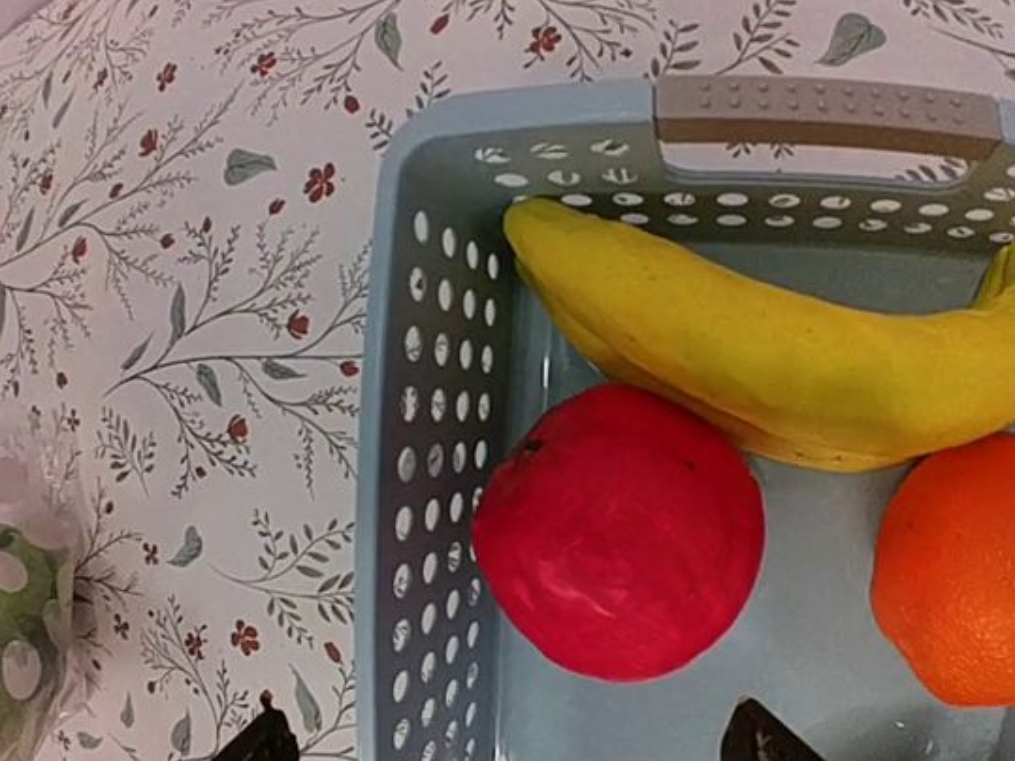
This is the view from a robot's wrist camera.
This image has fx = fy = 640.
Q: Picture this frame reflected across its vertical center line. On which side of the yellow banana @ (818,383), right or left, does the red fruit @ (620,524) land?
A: right
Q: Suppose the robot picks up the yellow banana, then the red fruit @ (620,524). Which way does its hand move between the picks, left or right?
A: left
